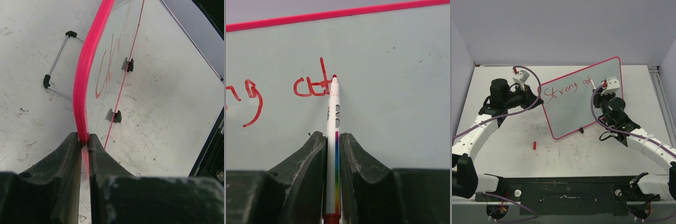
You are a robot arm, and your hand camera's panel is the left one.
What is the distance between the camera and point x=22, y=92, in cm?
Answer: 34 centimeters
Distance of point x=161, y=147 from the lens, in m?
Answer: 0.48 meters
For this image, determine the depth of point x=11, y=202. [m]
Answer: 0.03 meters
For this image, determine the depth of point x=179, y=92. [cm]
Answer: 58 centimeters
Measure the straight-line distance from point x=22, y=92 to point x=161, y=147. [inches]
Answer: 13 inches
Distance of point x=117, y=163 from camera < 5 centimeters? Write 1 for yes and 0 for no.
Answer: 0
